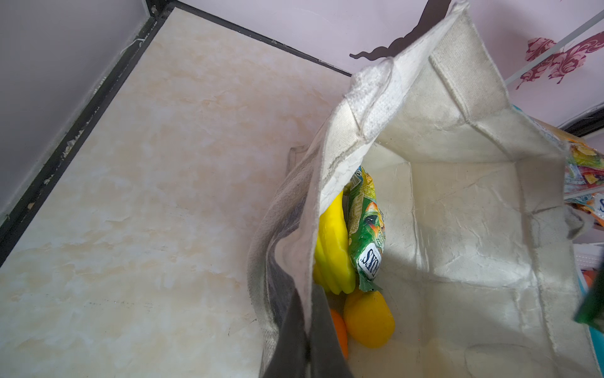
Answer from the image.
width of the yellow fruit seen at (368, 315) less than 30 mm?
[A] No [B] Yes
[A] No
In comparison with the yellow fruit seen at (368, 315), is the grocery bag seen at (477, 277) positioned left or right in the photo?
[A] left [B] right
[B] right
